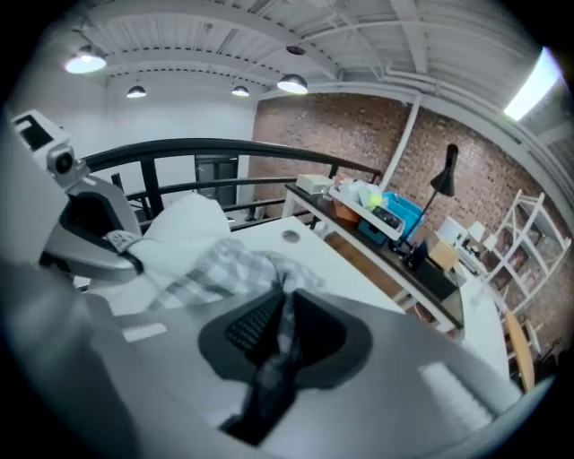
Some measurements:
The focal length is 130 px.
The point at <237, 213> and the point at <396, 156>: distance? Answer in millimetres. 5945 millimetres
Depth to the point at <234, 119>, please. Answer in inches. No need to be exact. 177 inches
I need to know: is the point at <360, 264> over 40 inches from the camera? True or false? true
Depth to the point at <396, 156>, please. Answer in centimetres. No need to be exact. 177 centimetres
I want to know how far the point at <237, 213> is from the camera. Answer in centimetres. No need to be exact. 594 centimetres
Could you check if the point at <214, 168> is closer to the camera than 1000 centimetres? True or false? true
